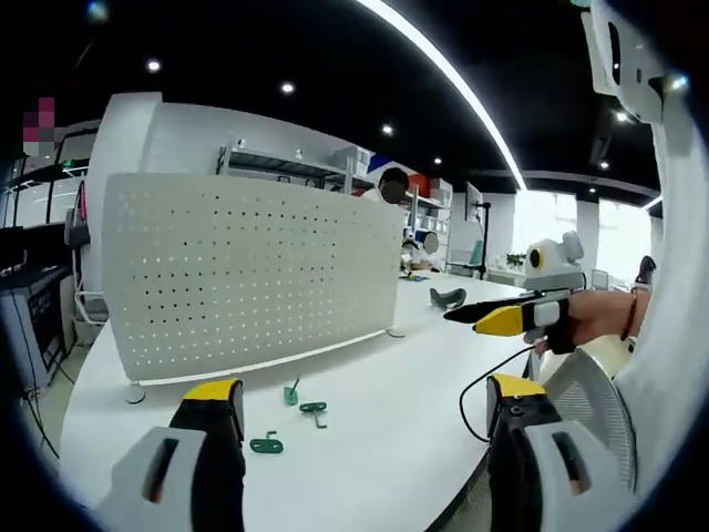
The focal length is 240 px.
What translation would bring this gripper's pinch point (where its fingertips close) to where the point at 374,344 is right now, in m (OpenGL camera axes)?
(0.041, -0.143, -0.480)

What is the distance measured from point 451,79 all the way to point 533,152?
9.207 feet

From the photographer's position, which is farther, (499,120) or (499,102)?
(499,120)

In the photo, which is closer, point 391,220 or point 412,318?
point 391,220

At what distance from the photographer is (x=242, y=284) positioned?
0.39m

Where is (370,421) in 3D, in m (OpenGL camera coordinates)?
(0.016, -0.236, -0.315)

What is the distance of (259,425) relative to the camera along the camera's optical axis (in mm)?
274

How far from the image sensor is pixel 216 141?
2.05 metres

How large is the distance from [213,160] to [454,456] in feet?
9.91

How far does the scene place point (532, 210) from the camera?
13.839ft

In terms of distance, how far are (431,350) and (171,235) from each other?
2.079 feet

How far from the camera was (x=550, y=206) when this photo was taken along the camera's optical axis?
3.93 metres

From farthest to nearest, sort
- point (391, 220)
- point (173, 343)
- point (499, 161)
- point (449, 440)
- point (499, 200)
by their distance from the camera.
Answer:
point (499, 200)
point (499, 161)
point (391, 220)
point (173, 343)
point (449, 440)

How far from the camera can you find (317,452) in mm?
242

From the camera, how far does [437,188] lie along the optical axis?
4.68 metres

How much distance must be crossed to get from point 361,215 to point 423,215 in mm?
3911

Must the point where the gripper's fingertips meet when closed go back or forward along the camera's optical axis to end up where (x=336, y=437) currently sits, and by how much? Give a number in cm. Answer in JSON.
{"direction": "forward", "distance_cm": 15.1}

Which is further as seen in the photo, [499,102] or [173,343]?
[499,102]

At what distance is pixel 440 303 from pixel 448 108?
302.3cm

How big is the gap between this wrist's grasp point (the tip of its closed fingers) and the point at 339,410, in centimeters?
28.0

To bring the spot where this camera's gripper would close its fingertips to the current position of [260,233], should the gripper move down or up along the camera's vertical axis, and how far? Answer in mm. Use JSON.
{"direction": "up", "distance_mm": 120}

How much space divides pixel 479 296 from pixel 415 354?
88.9cm

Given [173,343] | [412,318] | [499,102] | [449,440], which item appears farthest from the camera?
[499,102]

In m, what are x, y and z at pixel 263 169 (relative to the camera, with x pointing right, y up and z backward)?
(-1.169, 1.229, -2.450)

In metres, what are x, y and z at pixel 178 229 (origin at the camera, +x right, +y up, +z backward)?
(-0.293, 0.067, -0.291)

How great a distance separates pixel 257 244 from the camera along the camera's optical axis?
39.4 centimetres

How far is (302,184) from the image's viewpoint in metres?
3.00
